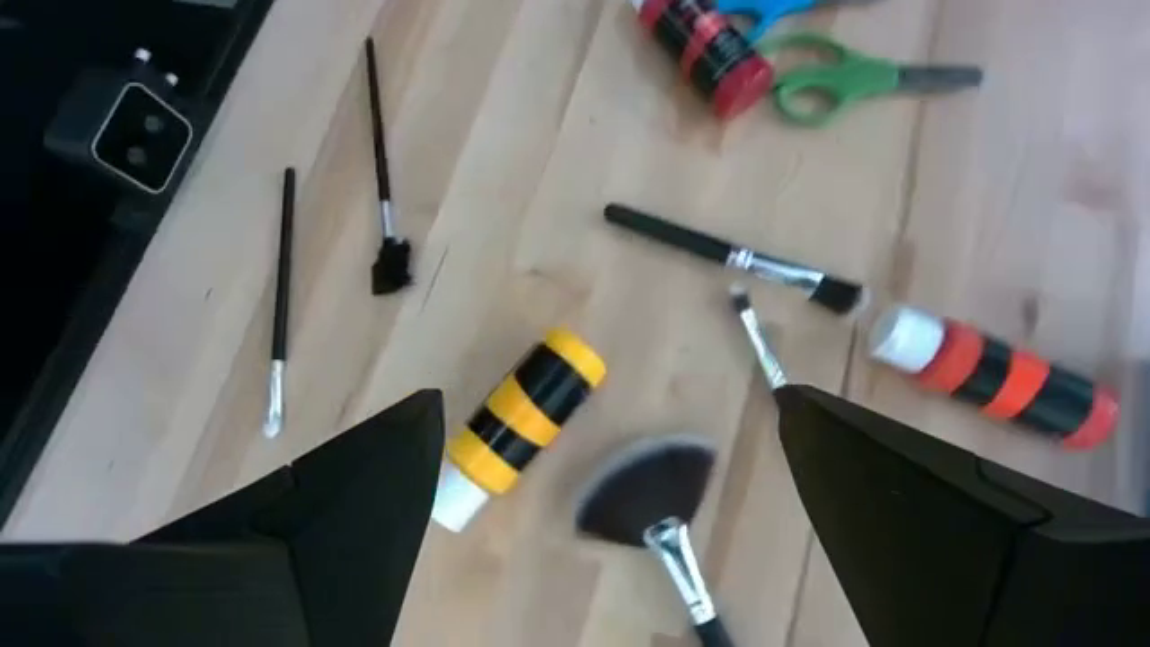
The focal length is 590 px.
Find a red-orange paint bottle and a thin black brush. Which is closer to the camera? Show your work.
Red-orange paint bottle: at (964, 365), depth ≈ 25.7 cm
Thin black brush: at (392, 259), depth ≈ 29.6 cm
Compare the depths: 25.7 < 29.6
Closer: red-orange paint bottle
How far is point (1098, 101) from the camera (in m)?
0.318
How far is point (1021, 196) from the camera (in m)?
0.306
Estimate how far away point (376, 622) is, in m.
0.078
